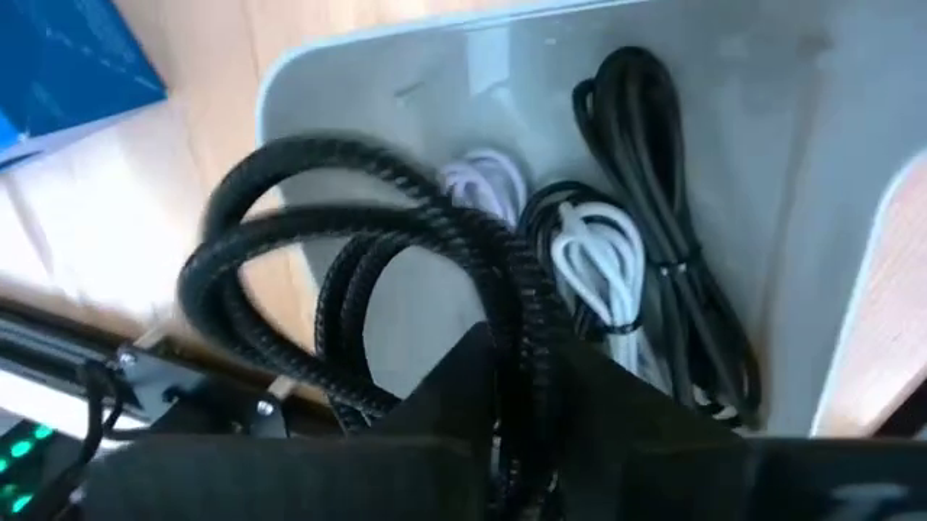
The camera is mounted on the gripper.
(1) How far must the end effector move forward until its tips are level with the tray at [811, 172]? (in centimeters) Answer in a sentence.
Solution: Ignoring sideways offset, the tray at [811, 172] is ahead of the fingertips along the tool axis by 6.7 centimeters.
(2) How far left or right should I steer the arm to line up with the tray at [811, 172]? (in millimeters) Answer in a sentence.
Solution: The TCP must translate sideways to align with the tray at [811, 172], by 109 millimeters to the right.
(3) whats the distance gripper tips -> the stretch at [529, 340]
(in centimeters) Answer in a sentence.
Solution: The gap from the gripper tips to the stretch at [529, 340] is around 2.3 centimeters.
